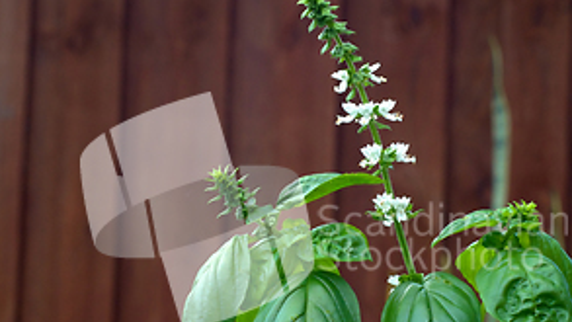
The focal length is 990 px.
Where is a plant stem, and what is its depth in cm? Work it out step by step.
Position in the image: (385, 172)
Edges: (340, 36), (412, 272)
Span in the image = √((412 − 340)² + (272 − 36)²) = 247 px
True span ≈ 10.8 cm
Depth = focal length × true span / span in the image = 990 × 10.8 / 247 = 43.3 cm
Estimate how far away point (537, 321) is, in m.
0.408
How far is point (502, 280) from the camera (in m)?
0.415
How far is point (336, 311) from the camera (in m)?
0.415
